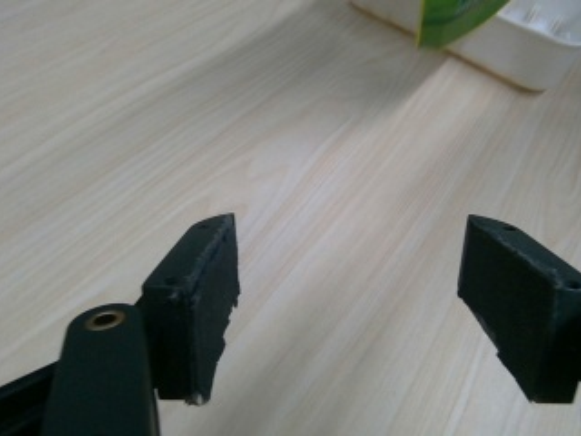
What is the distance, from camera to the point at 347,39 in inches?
14.02

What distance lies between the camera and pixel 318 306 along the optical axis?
0.209 m

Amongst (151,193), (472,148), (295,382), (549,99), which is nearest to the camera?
(295,382)

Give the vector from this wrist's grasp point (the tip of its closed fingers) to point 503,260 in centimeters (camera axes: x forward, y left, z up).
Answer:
(-3.2, -2.8, -0.2)

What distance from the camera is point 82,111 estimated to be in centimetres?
28.1

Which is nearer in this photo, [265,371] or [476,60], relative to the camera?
[265,371]

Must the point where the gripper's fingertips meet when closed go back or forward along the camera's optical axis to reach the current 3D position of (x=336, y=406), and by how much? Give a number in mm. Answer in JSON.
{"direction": "forward", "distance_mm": 69}

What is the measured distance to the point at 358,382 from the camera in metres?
0.188

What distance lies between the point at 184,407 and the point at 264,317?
0.179 feet

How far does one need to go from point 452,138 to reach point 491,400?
0.600 feet

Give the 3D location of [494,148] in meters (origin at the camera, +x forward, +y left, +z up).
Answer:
(0.286, -0.154, 0.053)

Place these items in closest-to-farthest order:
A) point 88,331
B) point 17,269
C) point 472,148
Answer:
1. point 88,331
2. point 17,269
3. point 472,148

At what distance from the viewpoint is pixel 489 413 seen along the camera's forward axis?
0.596 ft

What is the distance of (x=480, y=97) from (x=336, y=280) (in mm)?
217

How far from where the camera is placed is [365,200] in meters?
0.251

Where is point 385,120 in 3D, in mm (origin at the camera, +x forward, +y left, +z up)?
(295, -73, 74)

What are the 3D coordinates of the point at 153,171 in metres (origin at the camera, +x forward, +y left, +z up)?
(0.254, 0.086, 0.029)

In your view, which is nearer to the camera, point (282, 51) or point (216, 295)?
point (216, 295)

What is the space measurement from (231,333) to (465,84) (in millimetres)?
281

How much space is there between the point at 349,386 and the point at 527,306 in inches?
5.18

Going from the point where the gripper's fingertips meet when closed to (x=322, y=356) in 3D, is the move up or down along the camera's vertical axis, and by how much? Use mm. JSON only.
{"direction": "down", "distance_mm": 61}

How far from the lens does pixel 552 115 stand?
1.027ft

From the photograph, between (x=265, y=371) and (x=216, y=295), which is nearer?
(x=216, y=295)

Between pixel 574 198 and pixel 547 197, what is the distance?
0.021m

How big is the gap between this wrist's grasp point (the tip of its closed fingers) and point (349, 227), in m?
0.127

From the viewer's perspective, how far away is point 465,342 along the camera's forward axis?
201mm

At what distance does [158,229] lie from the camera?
0.756 ft
